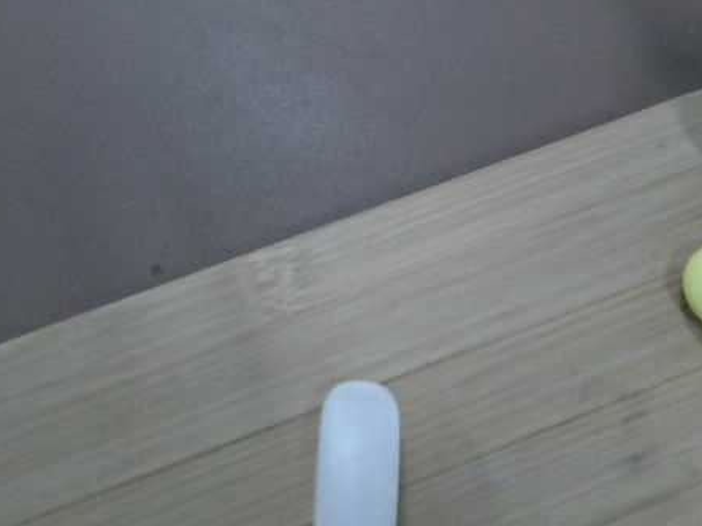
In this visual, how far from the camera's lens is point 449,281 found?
178 millimetres

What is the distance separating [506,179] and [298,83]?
0.224 feet

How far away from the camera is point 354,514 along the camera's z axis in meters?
0.15

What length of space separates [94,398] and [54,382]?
10mm

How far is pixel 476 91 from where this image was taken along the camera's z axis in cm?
21.2

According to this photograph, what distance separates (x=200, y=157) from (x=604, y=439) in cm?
12.7

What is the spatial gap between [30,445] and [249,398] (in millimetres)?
50

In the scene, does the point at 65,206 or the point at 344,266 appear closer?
the point at 344,266

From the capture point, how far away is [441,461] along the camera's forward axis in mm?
167

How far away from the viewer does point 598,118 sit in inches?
8.25

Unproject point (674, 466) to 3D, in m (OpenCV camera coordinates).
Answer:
(0.072, 0.045, 0.166)

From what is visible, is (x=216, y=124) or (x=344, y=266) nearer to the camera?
(x=344, y=266)

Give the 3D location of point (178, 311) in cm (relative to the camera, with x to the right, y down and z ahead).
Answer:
(-4.1, 1.2, 17.6)

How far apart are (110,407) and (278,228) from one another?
0.206ft

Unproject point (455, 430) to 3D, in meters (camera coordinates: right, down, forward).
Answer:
(0.024, 0.038, 0.169)

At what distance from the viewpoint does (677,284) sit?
0.584 ft

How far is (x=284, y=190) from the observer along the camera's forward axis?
0.664 ft

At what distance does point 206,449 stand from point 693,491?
0.354ft

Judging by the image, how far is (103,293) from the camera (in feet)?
0.64

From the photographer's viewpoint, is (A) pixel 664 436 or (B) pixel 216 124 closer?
(A) pixel 664 436

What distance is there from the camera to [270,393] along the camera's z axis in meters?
0.17
